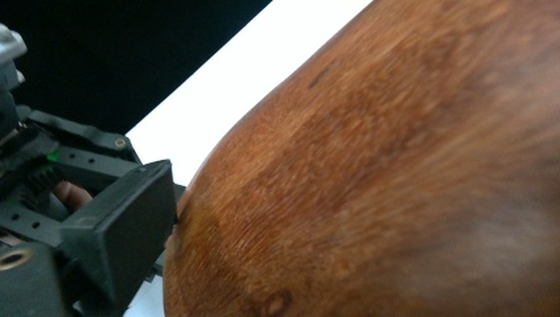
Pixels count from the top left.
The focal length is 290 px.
Measured in 3D, the distance from point (134, 108) to point (122, 64) is 7.3 in.
Judging by eye, point (177, 65) is 46.5 in from the camera.
The camera depth at point (134, 108) is 46.0 in.
The distance between the lens and point (79, 60) is 38.1 in.
The 3D distance between point (181, 57) and point (177, 65) comes to 1.4 in.
The distance from the camera to point (114, 17) is 38.1 in.
Along the camera's viewing axis, point (209, 275) is 2.7 in out.
The distance from the camera to point (122, 64) is 41.5 in.
